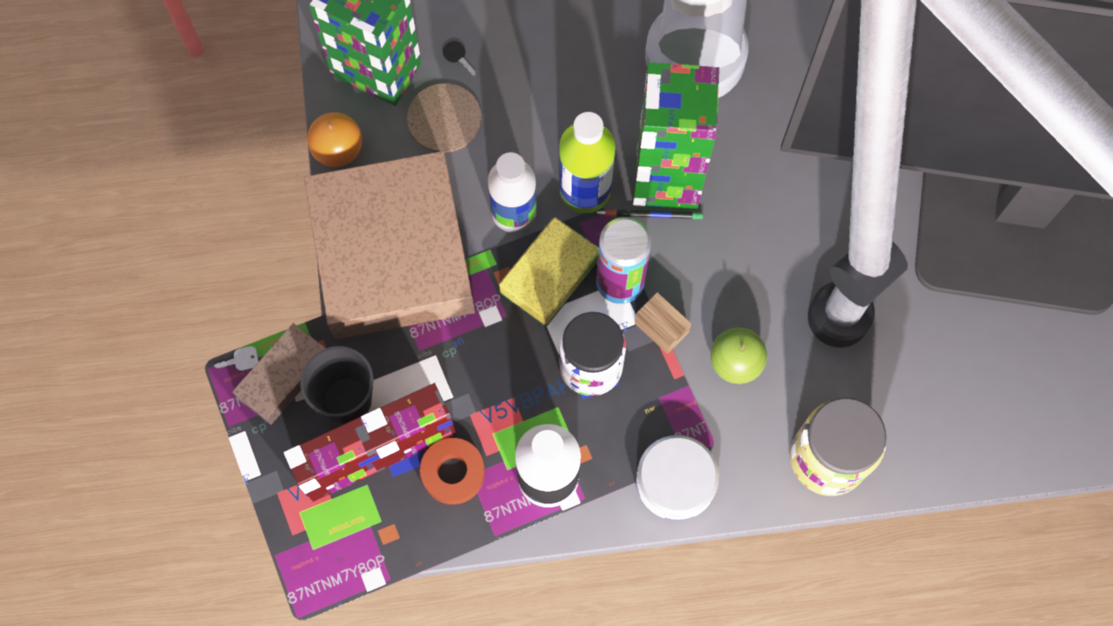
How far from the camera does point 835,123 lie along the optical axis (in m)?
1.444

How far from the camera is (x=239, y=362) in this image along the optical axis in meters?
1.586

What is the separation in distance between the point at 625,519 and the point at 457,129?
1.592 feet

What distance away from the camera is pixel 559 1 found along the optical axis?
1.727 meters

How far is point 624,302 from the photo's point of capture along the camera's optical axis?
5.251 feet

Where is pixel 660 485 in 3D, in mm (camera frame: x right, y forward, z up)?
(108, 1513, -179)

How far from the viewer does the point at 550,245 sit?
159.7 centimetres

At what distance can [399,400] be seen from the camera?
1.477 m

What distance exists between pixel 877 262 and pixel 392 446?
517mm

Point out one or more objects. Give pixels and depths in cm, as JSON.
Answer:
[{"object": "can", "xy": [623, 260], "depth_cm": 148.4}, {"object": "pen", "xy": [651, 214], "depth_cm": 163.6}]

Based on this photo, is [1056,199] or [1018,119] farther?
[1056,199]

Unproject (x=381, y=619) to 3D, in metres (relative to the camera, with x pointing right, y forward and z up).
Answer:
(-0.280, 2.326, -0.489)

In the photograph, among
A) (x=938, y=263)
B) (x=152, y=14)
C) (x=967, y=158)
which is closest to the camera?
(x=967, y=158)

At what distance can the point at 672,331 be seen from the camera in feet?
5.139

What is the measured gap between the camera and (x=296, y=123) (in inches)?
101.99

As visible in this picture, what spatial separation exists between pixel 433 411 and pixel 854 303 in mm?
444

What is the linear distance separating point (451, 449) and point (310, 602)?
214 millimetres

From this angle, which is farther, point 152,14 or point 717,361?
point 152,14
